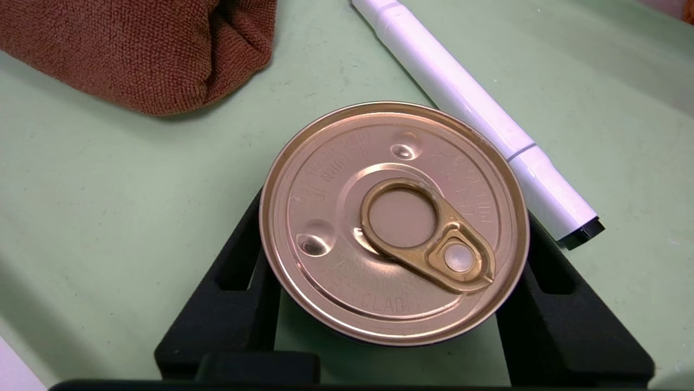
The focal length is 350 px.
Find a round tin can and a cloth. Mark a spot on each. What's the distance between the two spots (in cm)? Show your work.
Round tin can: pixel (393, 215), depth ≈ 8.6 cm
Cloth: pixel (158, 55), depth ≈ 11.3 cm
Offset in the image plane ≈ 8.9 cm
Depth offset = 11.3 − 8.6 = 2.7 cm
Total distance = √(offset in the image plane² + depth offset²) = √(8.9² + 2.7²) = 9.3 cm
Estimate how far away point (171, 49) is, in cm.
11.4
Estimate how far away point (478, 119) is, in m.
0.133
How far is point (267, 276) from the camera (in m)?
0.084
